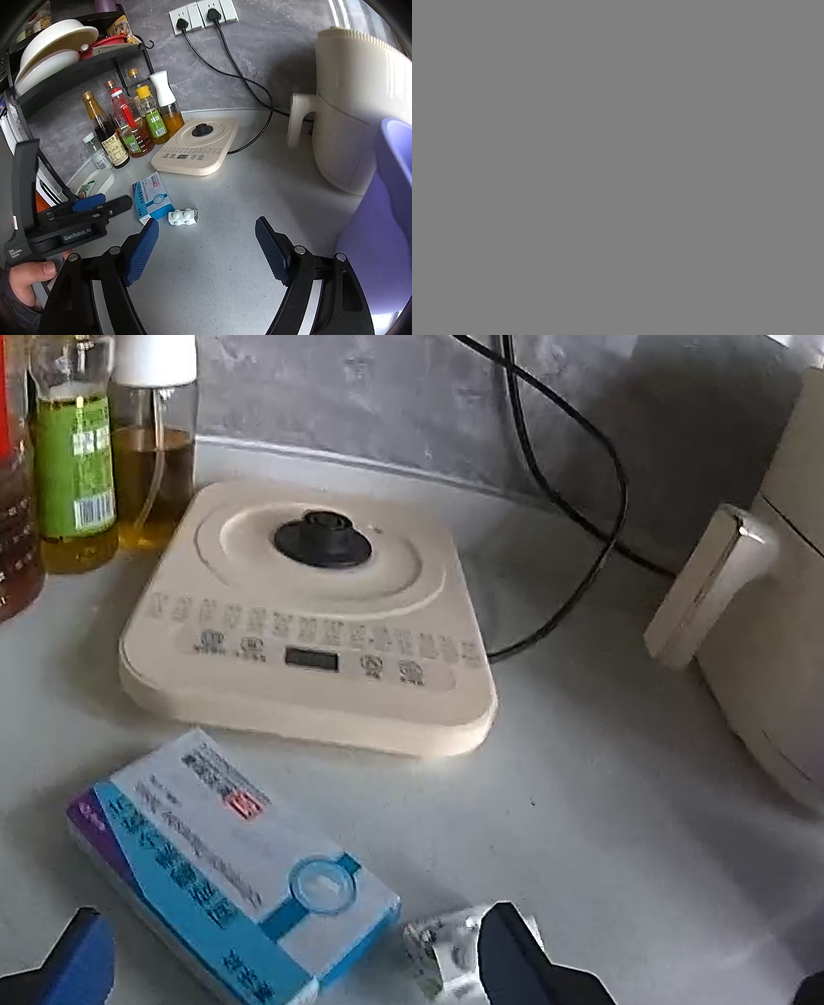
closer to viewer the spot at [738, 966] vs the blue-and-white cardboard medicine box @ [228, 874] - The blue-and-white cardboard medicine box @ [228, 874]
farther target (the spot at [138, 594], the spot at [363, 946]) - The spot at [138, 594]
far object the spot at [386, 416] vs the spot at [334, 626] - The spot at [386, 416]
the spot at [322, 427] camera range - 407mm
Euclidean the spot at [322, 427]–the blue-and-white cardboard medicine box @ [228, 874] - 324mm
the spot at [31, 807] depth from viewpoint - 202mm
